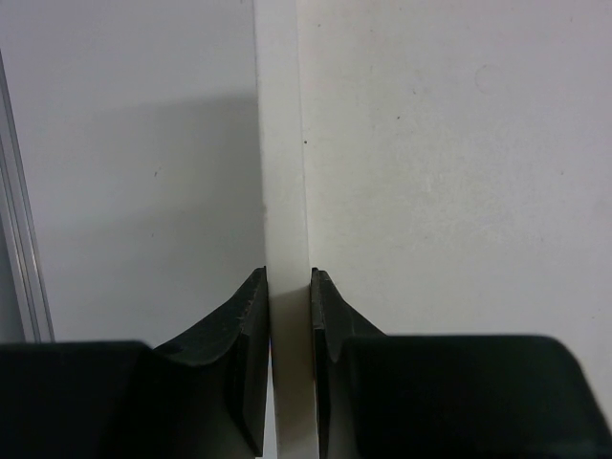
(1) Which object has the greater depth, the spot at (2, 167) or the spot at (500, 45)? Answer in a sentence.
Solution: The spot at (2, 167) is deeper.
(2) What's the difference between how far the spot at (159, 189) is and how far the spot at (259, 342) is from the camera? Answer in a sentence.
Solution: The spot at (159, 189) is 29.1 centimetres farther back.
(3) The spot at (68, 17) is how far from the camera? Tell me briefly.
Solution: 37.9 centimetres from the camera.
